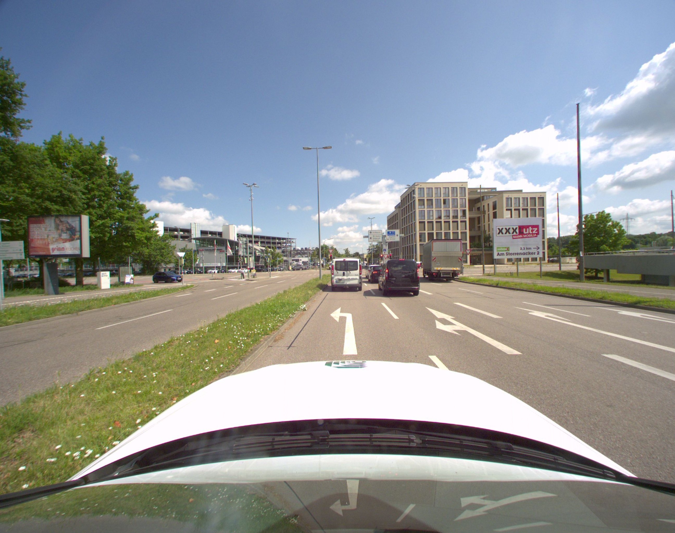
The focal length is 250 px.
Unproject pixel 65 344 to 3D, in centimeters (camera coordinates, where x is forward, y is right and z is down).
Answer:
(559, -613, 173)

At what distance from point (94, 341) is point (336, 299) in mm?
7903

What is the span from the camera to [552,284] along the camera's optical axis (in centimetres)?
1535

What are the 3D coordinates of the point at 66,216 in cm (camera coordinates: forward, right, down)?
(1996, -2178, -382)

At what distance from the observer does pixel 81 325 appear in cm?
791

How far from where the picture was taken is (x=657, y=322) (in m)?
6.51

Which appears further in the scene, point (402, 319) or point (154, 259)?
point (154, 259)

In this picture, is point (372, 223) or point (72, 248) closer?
point (72, 248)

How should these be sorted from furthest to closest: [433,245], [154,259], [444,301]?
[154,259] → [433,245] → [444,301]

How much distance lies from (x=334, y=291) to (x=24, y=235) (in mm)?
26786

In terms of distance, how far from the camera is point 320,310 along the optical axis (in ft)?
28.6

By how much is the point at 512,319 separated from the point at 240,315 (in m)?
7.46

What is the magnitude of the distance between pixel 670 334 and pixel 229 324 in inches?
380

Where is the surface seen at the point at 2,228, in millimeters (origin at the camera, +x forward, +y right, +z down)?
(16785, -22580, -2369)

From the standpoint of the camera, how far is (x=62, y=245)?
17.0 m

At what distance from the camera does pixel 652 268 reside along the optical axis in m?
16.6

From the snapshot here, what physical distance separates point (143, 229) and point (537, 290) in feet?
120

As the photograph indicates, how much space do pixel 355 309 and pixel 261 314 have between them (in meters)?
3.19

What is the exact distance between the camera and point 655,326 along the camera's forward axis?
237 inches

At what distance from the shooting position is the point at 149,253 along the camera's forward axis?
6208cm

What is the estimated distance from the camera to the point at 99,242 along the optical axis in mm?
27731

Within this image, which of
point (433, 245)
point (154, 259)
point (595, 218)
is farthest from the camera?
point (154, 259)

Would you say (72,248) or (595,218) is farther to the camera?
(595,218)
